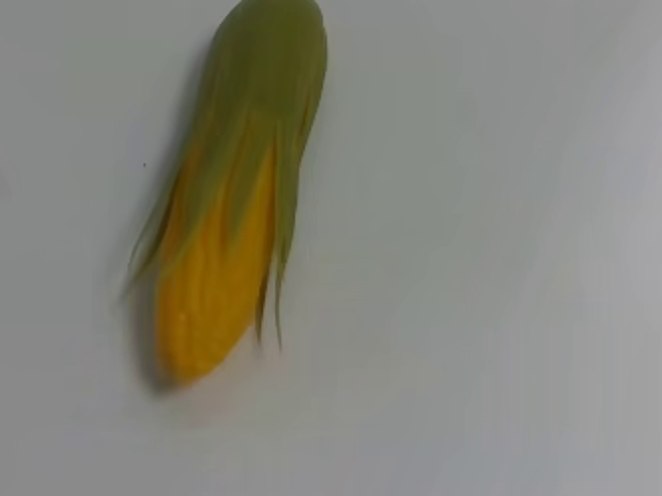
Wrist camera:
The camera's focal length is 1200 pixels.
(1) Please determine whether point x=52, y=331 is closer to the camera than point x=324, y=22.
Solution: yes
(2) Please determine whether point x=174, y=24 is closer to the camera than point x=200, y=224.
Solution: no
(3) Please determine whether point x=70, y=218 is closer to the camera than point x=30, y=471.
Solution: no
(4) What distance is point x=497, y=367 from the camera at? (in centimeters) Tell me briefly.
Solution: Roughly 44.0 centimeters from the viewpoint.
